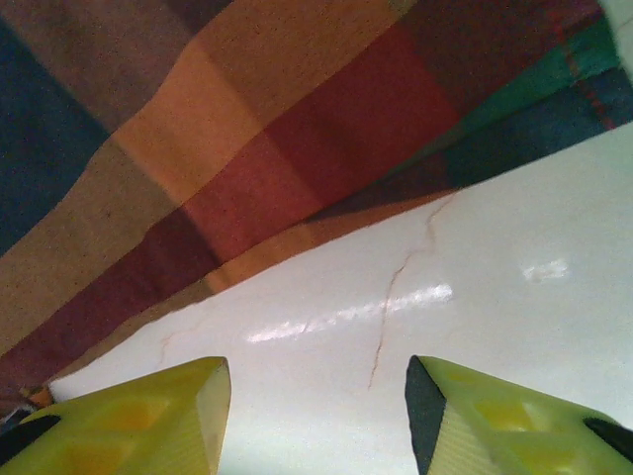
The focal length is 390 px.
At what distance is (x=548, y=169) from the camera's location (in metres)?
0.124

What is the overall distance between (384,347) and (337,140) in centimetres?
9.0

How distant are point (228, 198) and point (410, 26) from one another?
0.086 m

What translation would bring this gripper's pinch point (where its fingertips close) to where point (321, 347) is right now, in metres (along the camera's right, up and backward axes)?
(0.002, -0.016, -0.080)

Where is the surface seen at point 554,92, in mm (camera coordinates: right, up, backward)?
(72, 43, -115)

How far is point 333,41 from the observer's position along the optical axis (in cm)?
12.1

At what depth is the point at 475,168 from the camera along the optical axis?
5.06 inches

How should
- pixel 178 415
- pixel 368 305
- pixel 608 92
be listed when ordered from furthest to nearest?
pixel 368 305 → pixel 608 92 → pixel 178 415

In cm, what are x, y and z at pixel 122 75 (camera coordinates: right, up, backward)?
(-6.9, 5.8, -13.9)

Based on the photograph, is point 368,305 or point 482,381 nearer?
point 482,381

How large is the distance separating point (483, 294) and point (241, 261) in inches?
3.79

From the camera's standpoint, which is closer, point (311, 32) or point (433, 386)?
point (433, 386)

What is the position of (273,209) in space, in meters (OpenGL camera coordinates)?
(-0.016, 0.011, -0.149)

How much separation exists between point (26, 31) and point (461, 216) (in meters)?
0.169

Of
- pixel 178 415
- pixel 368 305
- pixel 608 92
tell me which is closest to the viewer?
pixel 178 415

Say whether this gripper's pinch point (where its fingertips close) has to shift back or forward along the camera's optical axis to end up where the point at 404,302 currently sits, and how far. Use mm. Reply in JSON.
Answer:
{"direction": "forward", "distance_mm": 62}

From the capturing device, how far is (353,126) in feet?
0.429

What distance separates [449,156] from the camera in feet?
0.422

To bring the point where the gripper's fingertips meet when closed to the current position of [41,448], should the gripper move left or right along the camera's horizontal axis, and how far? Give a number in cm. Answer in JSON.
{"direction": "left", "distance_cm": 4.1}

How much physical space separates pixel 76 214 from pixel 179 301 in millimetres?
56

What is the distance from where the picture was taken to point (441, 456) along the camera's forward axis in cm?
7.1

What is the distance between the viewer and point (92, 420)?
64 mm

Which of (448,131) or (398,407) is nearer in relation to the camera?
(448,131)

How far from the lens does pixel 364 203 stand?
0.141 m

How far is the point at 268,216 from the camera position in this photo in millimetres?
151

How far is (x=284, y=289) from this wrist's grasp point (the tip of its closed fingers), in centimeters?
7.3

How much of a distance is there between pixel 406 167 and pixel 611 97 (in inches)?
2.42
